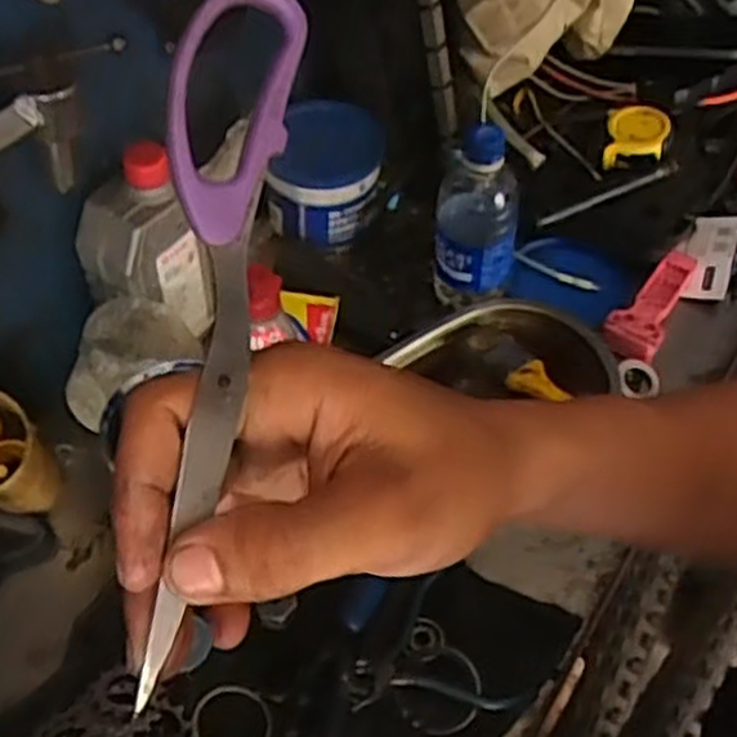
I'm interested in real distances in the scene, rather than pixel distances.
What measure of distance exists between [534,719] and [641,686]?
0.24 metres

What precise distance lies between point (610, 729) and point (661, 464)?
0.49 m

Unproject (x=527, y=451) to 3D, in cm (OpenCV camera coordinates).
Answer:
(5.2, 2.7, 29.7)

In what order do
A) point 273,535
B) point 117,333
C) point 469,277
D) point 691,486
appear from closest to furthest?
point 273,535
point 691,486
point 117,333
point 469,277

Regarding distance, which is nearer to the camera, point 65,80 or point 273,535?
point 273,535

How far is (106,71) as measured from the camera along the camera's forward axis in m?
0.55

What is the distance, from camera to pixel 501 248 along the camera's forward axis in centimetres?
70.2

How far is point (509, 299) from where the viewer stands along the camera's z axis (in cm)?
74.7

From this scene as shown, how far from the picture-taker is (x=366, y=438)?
0.845 ft

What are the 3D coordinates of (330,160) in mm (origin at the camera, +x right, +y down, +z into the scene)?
(-34, -185, 806)

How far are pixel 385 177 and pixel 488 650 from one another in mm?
447

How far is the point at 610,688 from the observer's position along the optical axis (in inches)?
29.61

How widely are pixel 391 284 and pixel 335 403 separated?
53.8 cm

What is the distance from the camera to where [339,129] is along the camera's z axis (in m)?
0.80

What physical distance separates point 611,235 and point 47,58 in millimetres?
468

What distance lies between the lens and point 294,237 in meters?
0.79

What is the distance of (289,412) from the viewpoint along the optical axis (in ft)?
0.84

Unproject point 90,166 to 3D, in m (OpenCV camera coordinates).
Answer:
(-0.180, -0.131, 0.585)

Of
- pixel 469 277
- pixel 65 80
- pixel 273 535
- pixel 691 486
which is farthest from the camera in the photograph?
pixel 469 277

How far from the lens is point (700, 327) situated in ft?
2.47

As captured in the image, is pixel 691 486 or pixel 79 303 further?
pixel 79 303

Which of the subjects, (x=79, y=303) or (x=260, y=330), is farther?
(x=79, y=303)

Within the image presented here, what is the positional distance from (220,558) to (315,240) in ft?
1.89
